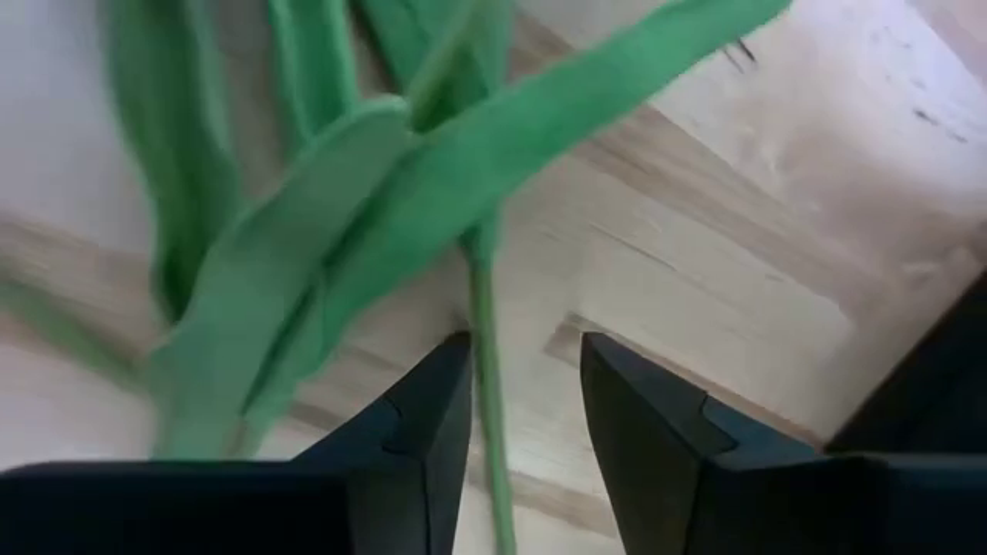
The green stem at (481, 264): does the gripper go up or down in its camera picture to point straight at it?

Up

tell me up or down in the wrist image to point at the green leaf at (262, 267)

Up

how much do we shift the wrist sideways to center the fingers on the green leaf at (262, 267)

Left 5.4 cm

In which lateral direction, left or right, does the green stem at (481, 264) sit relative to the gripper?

Left

